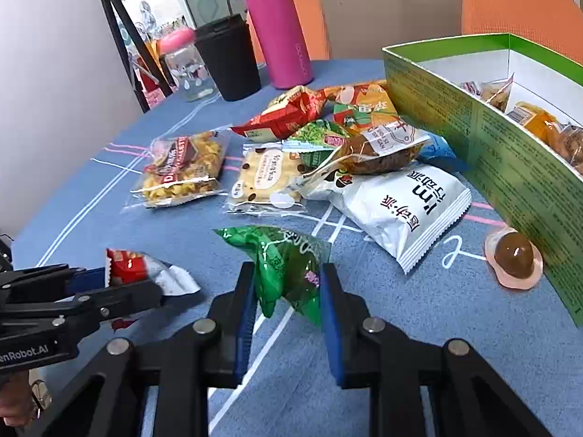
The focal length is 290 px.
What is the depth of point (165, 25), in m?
1.444
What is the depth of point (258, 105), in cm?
37.7
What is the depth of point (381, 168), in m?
0.168
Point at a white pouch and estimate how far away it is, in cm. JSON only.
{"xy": [410, 204], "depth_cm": 15.2}
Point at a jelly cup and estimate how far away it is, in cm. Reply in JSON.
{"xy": [513, 259], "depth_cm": 12.3}
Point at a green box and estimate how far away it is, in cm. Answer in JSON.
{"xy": [513, 181], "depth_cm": 13.3}
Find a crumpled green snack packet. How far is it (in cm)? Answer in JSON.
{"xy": [282, 266], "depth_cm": 11.4}
